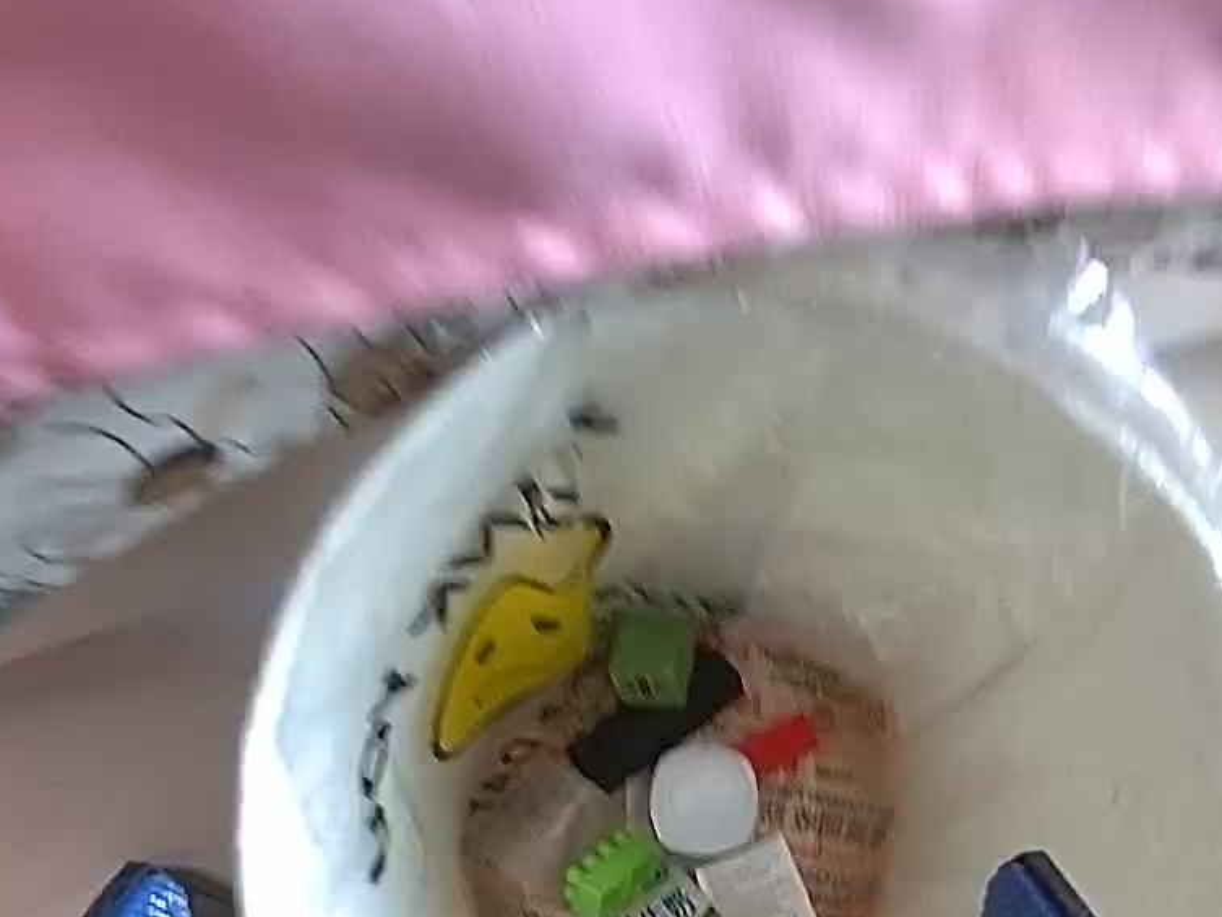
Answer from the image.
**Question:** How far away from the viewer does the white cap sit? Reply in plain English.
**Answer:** 42.3 centimetres from the camera.

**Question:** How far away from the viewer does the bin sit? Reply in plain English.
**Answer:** 24.0 centimetres from the camera.

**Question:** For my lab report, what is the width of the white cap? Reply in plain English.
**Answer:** Around 4.9 centimetres across.

